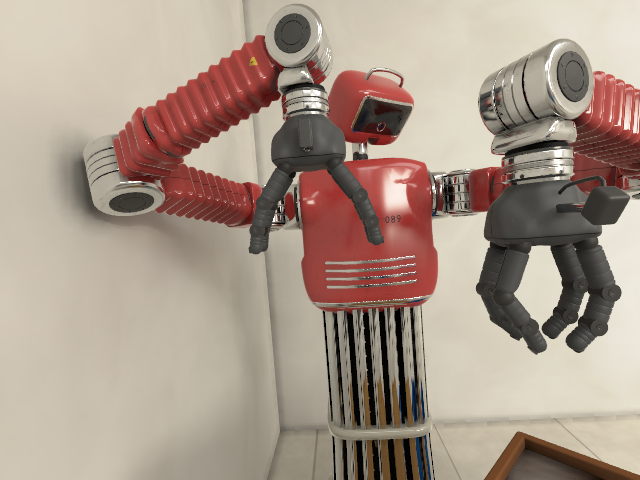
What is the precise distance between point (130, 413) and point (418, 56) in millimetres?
1784

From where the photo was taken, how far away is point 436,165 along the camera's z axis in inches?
63.97

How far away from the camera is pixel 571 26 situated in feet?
5.129

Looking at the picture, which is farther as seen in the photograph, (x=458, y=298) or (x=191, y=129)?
(x=458, y=298)

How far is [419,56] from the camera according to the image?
1.605 m

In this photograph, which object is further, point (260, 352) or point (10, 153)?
point (260, 352)

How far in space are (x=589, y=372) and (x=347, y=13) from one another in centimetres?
215.3

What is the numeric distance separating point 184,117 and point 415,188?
516 mm

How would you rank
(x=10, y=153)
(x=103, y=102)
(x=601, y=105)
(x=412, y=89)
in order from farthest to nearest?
1. (x=412, y=89)
2. (x=103, y=102)
3. (x=10, y=153)
4. (x=601, y=105)

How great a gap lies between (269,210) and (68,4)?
468mm

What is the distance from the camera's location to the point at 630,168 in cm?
40.9

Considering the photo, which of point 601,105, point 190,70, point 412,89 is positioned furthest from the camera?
point 412,89

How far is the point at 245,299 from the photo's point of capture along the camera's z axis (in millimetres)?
1295

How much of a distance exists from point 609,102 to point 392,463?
836 millimetres

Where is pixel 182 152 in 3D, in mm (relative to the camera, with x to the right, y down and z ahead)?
(-190, -121, 453)

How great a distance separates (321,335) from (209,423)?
869 millimetres

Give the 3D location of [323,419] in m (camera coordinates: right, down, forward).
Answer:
(0.018, 0.941, 1.714)

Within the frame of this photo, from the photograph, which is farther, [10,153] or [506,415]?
[506,415]

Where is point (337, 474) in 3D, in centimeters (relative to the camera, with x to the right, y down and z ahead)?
(4.3, 57.8, 80.5)

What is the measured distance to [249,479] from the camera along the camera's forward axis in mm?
1174

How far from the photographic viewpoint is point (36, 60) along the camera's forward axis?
436 millimetres

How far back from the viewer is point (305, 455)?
1529 millimetres

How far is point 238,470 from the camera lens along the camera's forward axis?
107.0cm
